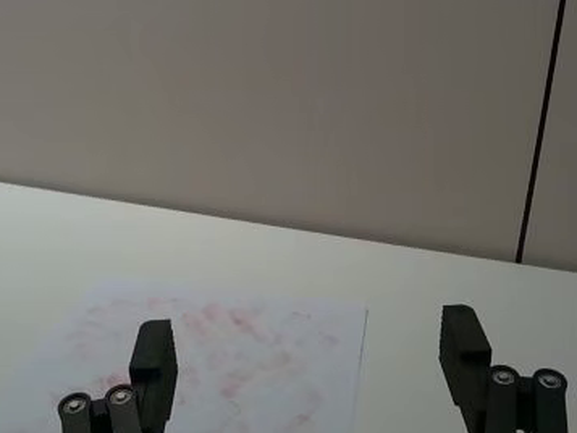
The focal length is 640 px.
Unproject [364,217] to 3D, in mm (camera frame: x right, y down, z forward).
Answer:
(66, 0, 559)

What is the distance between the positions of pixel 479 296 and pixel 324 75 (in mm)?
211

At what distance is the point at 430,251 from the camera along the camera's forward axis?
54.5 cm

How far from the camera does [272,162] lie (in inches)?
21.99

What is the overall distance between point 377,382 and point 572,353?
0.457 feet

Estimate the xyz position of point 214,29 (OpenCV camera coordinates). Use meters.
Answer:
(-0.061, -0.155, 0.517)

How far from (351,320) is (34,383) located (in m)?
0.21

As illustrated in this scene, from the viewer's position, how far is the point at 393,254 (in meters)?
0.54

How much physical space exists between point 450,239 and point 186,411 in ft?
0.90

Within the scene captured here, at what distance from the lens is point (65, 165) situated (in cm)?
62.2

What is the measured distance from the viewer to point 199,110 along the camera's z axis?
0.56 metres

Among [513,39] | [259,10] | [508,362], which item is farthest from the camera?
[259,10]

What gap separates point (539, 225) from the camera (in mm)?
517

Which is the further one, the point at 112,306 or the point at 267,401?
the point at 112,306

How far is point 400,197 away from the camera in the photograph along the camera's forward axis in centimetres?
54.1

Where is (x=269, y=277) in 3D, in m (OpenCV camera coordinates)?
(-0.015, 0.047, 0.510)

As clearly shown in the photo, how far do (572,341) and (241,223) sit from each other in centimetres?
28.6

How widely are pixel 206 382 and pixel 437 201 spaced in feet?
0.81

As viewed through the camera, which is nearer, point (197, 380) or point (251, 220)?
point (197, 380)

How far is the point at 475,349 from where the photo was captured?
0.506ft

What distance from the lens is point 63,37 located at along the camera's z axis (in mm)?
559

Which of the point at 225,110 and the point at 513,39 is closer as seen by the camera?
the point at 513,39

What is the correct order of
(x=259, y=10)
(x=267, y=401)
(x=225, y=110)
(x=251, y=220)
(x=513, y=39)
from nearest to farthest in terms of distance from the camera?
(x=267, y=401) < (x=513, y=39) < (x=259, y=10) < (x=225, y=110) < (x=251, y=220)
